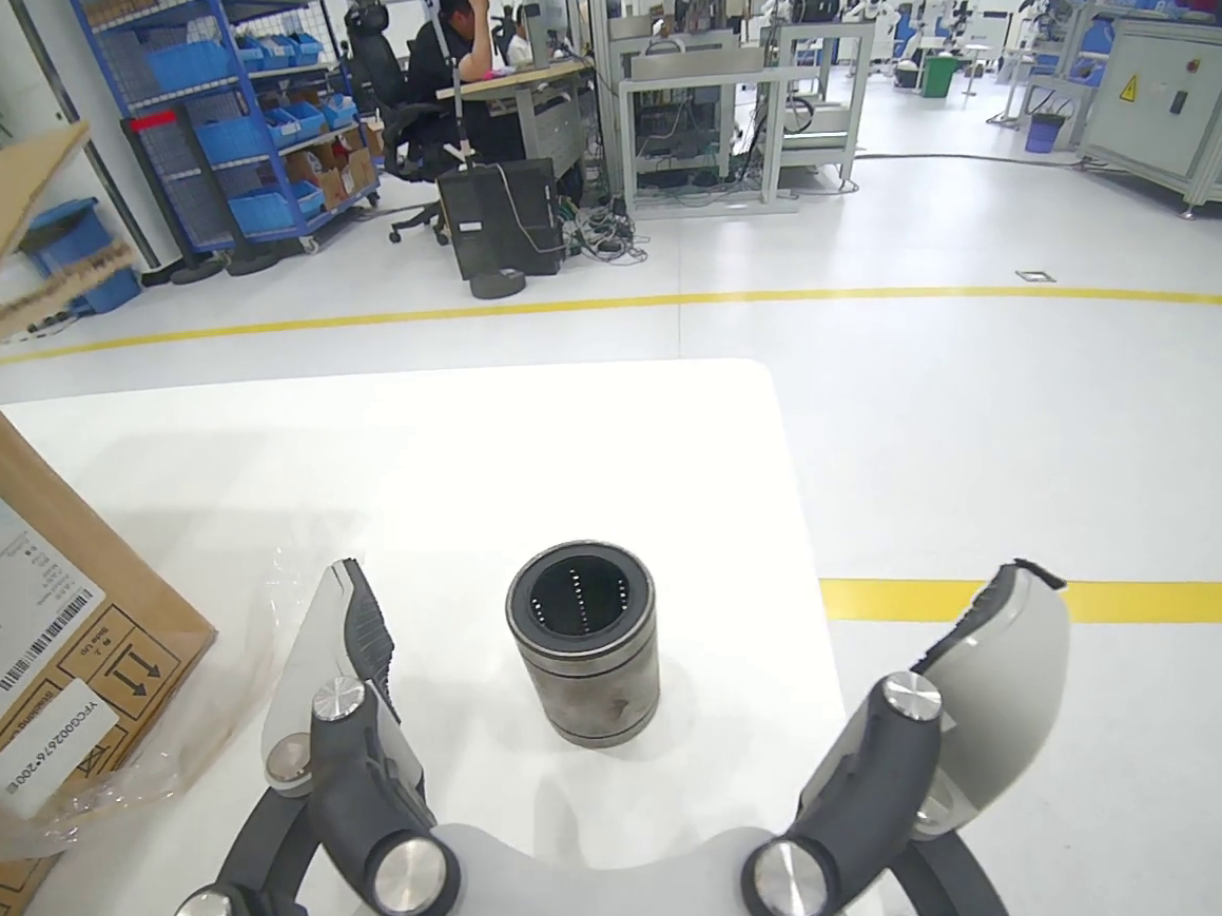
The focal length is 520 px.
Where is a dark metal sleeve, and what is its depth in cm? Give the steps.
Location: (582, 644)
Edge pixels: (517, 648), (656, 640)
Apparent span = sqrt((656 - 517)^2 + (648 - 640)^2) = 139 px
Physical span: about 4.6 cm
Distance = focal length * physical span / apparent span = 520 * 4.6 / 139 = 17.2 cm
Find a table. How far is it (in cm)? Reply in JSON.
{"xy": [535, 449], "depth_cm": 35.9}
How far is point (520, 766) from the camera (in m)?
0.202
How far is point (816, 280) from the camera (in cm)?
201.5
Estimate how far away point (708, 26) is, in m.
2.968
